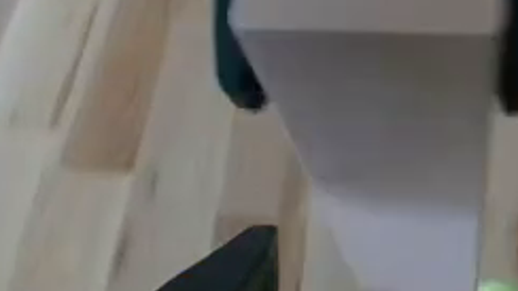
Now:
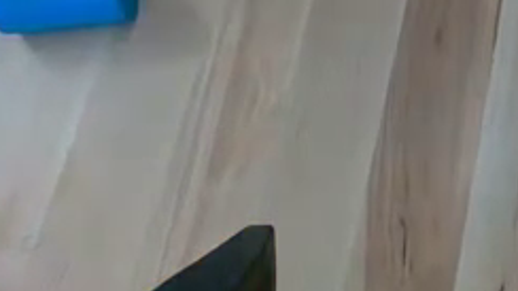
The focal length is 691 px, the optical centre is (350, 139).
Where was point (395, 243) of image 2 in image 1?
out of view
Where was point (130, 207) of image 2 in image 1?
out of view
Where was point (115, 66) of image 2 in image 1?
out of view
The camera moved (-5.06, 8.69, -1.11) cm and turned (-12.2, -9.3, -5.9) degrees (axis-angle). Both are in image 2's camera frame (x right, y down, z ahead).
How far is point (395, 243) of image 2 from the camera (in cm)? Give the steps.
Match in image 1: out of view, so can't triangulate
Depth by eye ~ 29.0 cm
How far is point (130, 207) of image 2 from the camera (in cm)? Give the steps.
Match in image 1: out of view, so can't triangulate
Depth by eye ~ 30.1 cm
